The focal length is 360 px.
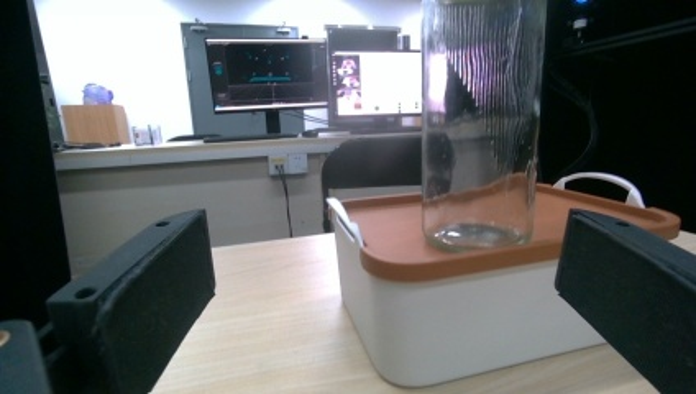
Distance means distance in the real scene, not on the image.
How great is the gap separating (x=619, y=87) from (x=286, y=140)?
129.4 centimetres

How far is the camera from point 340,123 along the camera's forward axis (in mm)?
1997

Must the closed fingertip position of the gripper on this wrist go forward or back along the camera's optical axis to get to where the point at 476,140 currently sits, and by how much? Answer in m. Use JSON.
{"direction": "forward", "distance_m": 0.111}

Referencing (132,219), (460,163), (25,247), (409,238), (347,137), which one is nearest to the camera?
(460,163)

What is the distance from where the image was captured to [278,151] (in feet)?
5.038

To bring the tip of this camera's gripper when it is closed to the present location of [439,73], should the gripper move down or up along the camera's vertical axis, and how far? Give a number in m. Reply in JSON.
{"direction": "up", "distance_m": 0.087}

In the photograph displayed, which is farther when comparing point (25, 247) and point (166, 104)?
point (166, 104)

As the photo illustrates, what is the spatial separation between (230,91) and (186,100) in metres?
2.692

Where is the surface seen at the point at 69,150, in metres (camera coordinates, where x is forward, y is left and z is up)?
(1.393, 1.100, 0.186)

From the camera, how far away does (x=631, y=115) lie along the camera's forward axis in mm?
1262

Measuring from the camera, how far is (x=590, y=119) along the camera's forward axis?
4.630 feet

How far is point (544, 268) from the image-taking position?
0.247 meters

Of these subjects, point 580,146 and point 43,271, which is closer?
point 43,271

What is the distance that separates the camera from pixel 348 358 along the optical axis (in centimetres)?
28.6

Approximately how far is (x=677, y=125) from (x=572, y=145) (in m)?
0.396

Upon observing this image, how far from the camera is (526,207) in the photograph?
23.8 cm

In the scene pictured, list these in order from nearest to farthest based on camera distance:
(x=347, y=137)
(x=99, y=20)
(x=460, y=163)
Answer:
(x=460, y=163) → (x=347, y=137) → (x=99, y=20)

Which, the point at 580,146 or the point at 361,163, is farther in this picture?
the point at 580,146

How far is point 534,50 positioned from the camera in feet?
0.713

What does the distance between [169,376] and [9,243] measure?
3.793ft

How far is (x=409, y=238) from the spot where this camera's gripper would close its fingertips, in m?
0.165

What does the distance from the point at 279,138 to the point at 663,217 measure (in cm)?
144.9

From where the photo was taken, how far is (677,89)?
43.43 inches

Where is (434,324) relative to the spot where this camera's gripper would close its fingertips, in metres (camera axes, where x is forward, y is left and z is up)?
(0.122, -0.047, -0.077)

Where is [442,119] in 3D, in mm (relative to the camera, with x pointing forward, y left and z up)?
(231, -61, 51)

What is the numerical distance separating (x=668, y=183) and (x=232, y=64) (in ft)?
5.997

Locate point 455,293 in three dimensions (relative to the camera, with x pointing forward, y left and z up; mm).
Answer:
(232, -70, -62)
